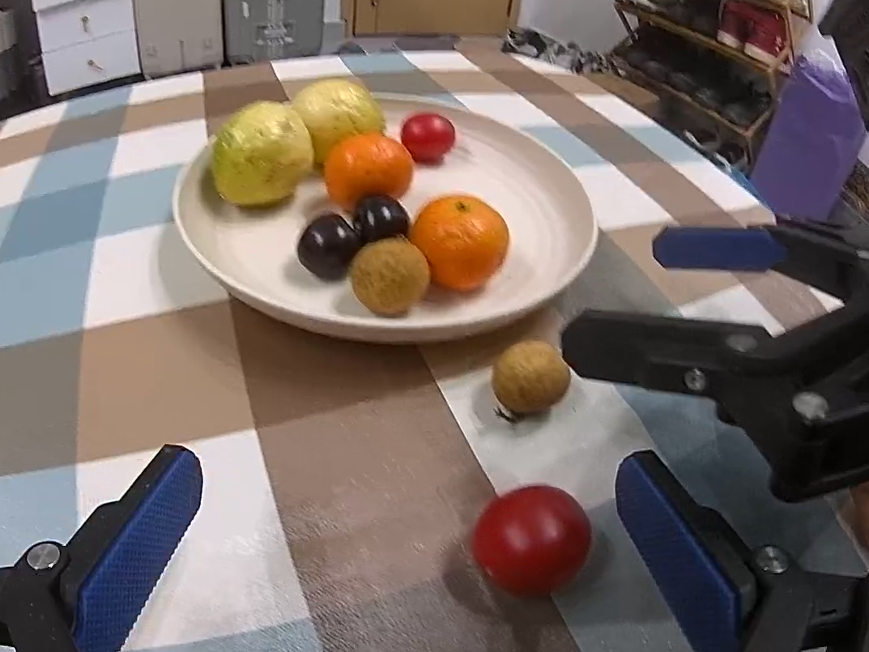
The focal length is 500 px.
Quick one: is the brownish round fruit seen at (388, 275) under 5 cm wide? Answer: yes
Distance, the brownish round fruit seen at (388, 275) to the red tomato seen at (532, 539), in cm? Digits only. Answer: 10.2
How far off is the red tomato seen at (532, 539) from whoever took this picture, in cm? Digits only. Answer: 11.0
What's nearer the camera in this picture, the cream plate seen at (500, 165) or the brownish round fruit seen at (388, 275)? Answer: brownish round fruit
